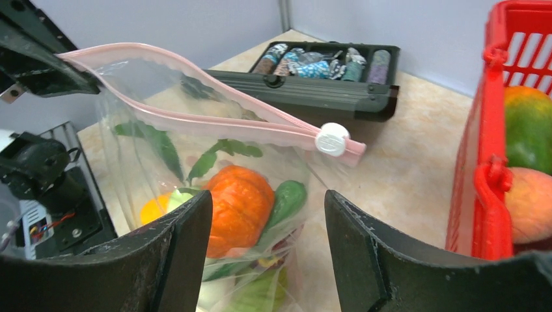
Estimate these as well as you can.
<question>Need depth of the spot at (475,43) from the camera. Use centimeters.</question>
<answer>56.0</answer>
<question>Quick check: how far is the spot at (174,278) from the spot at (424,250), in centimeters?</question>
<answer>7.5</answer>
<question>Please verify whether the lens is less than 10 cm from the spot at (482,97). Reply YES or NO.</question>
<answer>NO</answer>
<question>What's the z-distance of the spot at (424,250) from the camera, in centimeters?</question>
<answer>7.6</answer>
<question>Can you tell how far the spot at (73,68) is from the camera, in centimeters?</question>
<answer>21.9</answer>
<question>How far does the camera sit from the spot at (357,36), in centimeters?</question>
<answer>78.1</answer>
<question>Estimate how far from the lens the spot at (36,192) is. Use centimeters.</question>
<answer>43.6</answer>
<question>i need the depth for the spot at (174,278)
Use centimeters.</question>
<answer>8.9</answer>
